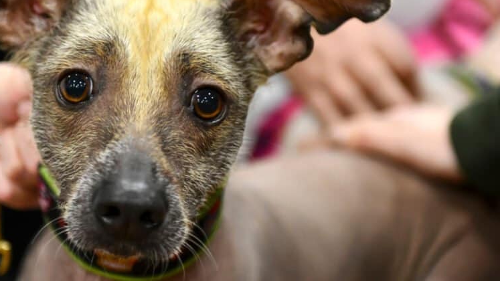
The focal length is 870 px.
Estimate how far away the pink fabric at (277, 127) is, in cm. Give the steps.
Opposite edges: (292, 96), (256, 159)
Physical size ≈ 5.8 cm
Size in the image = sqrt((292 - 256)^2 + (159 - 96)^2) = 73 px
Distance from the camera = focal length * physical size / size in the image = 870 * 5.8 / 73 = 69.1 cm
